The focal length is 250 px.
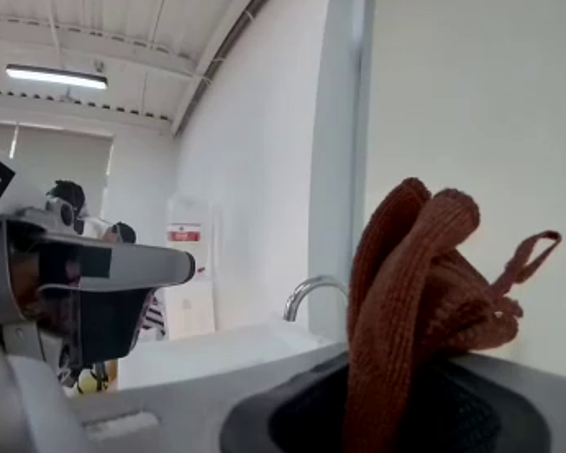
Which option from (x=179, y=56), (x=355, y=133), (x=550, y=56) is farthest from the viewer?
(x=179, y=56)

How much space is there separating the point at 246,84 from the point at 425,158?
1269 millimetres

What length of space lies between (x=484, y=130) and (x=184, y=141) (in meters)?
3.986

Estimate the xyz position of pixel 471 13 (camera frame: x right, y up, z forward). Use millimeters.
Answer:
(471, 632, 433)

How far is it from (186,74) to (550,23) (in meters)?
3.090

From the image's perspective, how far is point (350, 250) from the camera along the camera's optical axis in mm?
811

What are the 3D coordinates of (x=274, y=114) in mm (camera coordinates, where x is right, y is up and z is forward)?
(-54, 467, 1031)

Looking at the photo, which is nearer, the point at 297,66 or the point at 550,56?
the point at 550,56

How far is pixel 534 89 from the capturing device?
0.310 metres

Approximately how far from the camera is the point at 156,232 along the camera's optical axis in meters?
4.131

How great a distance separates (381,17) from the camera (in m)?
0.757

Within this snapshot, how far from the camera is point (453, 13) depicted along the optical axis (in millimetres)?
485

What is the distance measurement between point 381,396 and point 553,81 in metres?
0.672

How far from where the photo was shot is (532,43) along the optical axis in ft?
0.978

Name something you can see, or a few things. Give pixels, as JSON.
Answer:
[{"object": "cloth", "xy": [414, 317]}]

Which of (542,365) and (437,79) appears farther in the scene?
(437,79)

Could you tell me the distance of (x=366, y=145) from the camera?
0.771 m

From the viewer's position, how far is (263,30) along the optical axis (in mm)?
1417
